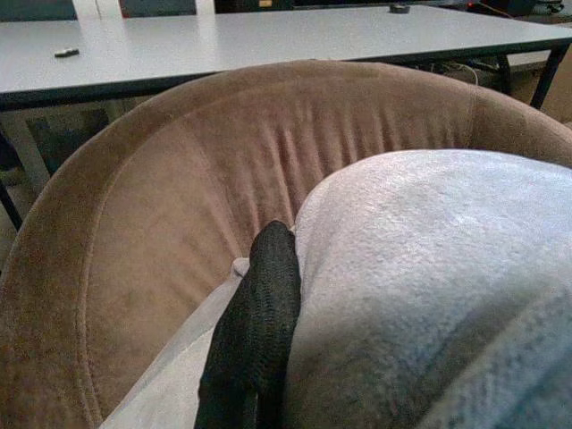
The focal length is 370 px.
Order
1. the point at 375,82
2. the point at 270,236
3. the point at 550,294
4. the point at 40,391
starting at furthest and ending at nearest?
the point at 375,82 → the point at 40,391 → the point at 270,236 → the point at 550,294

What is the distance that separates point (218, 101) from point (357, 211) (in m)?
0.48

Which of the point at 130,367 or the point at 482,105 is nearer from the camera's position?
the point at 130,367

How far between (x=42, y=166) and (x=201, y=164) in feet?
3.27

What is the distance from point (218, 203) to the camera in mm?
494

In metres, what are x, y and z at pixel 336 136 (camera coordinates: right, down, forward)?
(0.074, -0.124, 0.570)

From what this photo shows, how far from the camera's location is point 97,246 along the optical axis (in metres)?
0.36

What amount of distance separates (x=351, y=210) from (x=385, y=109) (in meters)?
0.56

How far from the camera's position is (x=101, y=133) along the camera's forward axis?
1.524 feet

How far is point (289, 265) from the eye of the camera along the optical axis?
0.07 meters

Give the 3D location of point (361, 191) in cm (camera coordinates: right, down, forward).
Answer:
(1.4, -0.5, 7.3)

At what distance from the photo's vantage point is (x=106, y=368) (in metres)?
0.33

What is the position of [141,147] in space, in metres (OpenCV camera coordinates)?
(-0.180, -0.084, 0.444)

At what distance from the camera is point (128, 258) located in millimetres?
376

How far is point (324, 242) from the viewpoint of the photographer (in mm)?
71

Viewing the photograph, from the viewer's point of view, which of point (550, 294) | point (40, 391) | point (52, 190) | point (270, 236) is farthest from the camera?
point (52, 190)

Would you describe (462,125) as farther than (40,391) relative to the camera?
Yes

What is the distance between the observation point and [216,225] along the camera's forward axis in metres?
0.49

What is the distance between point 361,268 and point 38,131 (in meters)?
1.35

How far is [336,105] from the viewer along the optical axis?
571 millimetres

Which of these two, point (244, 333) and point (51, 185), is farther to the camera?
point (51, 185)

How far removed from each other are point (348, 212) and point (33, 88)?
62.1cm

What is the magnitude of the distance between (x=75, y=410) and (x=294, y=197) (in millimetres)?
365
